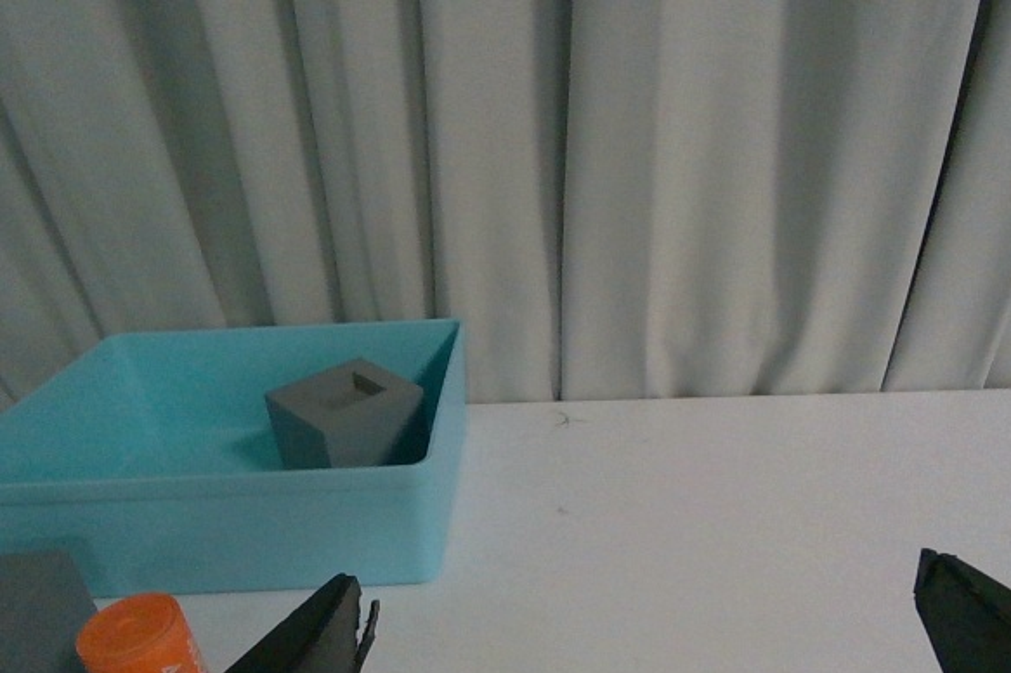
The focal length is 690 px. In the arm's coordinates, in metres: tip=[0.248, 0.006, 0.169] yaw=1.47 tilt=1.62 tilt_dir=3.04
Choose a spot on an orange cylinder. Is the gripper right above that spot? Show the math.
Orange cylinder: at (136, 649)
Spot straight below the gripper: below the picture
Offset right in the picture ≈ -0.215 m
Offset up in the picture ≈ 0.162 m
Picture right, in the arm's axes = (cos(yaw), sin(yaw)) = (cos(1.47), sin(1.47)) = (0.101, 0.995)
Picture up, in the arm's axes = (-sin(yaw), cos(yaw)) = (-0.995, 0.101)
Move = offset right × picture right + offset up × picture up = -0.215 × (0.101, 0.995) + 0.162 × (-0.995, 0.101) = (-0.183, -0.198) m
Target = tip + move = (0.248, 0.006) + (-0.183, -0.198) = (0.065, -0.192) m
Length of the move = √((-0.183)² + (-0.198)²) = 0.270 m
Lined up (within 0.02 m)? 0.270 ≥ 0.02, so no
